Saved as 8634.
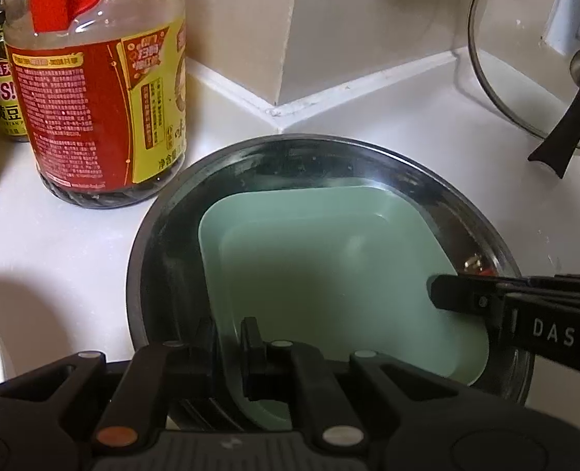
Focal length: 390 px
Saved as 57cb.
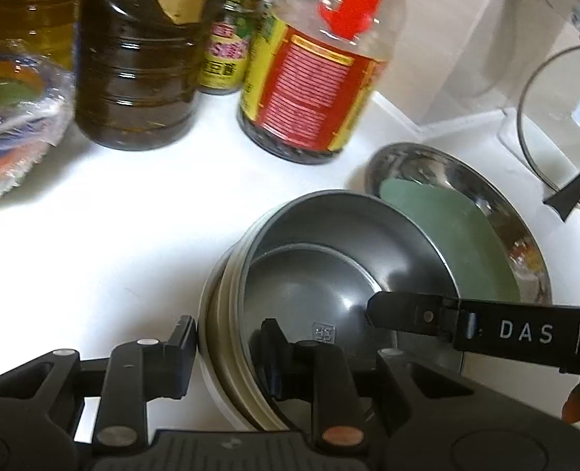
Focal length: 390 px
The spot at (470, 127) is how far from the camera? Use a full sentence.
The estimated depth of the spot at (470, 127) from the camera is 465 millimeters.
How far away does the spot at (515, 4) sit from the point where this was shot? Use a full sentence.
The camera is separated from the spot at (515, 4) by 301 millimeters.
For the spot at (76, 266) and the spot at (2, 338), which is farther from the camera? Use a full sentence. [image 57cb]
Of the spot at (76, 266) and the spot at (2, 338), the one with the larger depth is the spot at (76, 266).
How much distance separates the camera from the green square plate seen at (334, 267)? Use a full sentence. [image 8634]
The green square plate seen at (334, 267) has a depth from the camera of 218 millimeters.
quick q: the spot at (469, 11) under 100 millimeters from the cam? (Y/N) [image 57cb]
N
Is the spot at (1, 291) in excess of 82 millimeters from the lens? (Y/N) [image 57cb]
Y
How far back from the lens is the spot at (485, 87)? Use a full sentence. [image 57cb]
Looking through the camera, the spot at (485, 87) is about 424 millimeters away.
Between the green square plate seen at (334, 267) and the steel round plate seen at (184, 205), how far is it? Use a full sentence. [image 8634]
The actual distance between the steel round plate seen at (184, 205) and the green square plate seen at (334, 267) is close to 90 millimeters.
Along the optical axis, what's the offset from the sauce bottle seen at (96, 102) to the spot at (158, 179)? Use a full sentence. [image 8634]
Compared with the sauce bottle seen at (96, 102), the spot at (158, 179) is farther from the lens by 70 millimeters.
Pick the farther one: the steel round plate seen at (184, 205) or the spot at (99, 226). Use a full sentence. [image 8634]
From the camera's viewpoint, the farther of the steel round plate seen at (184, 205) and the spot at (99, 226) is the spot at (99, 226).
